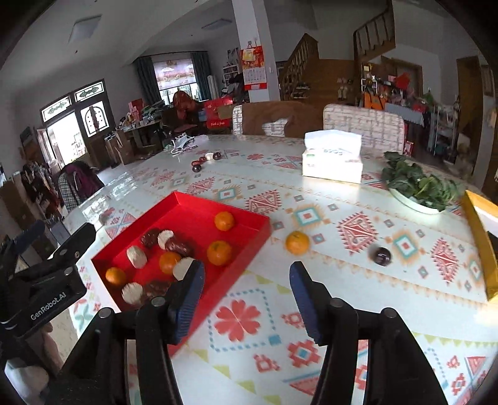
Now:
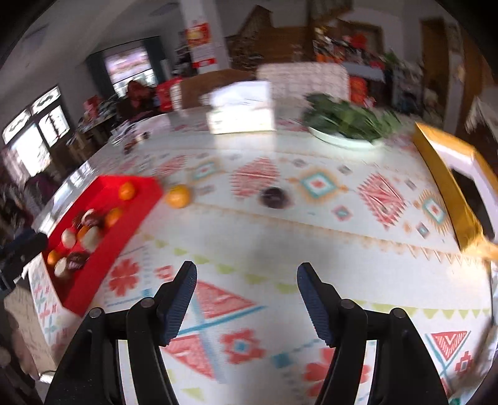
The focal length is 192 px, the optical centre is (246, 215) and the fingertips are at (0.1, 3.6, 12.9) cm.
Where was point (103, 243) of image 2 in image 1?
[217, 282]
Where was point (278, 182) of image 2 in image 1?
[377, 240]
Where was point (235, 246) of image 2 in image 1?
[357, 297]
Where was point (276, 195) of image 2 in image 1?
[387, 255]
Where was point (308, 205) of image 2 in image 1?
[401, 263]
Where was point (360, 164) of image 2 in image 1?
[429, 228]
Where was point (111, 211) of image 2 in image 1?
[215, 244]
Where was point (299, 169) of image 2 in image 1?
[391, 230]
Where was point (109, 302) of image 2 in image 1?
[218, 346]
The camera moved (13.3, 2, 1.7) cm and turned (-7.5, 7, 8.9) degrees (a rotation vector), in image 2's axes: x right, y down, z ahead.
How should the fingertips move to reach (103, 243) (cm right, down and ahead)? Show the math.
Same point in image 1: (217, 282)
Lens distortion: too large to triangulate
Depth ≈ 19.1 cm
Right of the camera ≈ -18.0 cm
Down from the camera ≈ 3.6 cm
From the fingertips = (right, down, depth) - fingertips = (-18.0, 3.6, 19.1) - (0.1, 3.6, 12.9) = (-18.1, 0.0, 6.2) cm
Between the fingers? no
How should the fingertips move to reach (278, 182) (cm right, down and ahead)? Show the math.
Same point in image 1: (377, 240)
Lens distortion: too large to triangulate
Depth ≈ 25.4 cm
Right of the camera ≈ 4.4 cm
Down from the camera ≈ -4.5 cm
From the fingertips = (right, down, depth) - fingertips = (4.4, -4.5, 25.4) - (0.1, 3.6, 12.9) = (4.3, -8.1, 12.5) cm
Between the fingers? no
